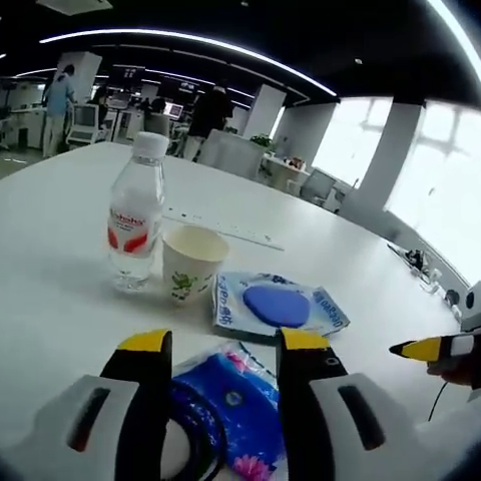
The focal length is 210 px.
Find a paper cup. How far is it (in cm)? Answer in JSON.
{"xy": [190, 263], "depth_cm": 20.1}
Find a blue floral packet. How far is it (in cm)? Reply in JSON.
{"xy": [231, 403], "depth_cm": 13.8}
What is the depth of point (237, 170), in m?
1.536
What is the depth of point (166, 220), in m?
0.403
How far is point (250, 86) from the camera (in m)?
4.951
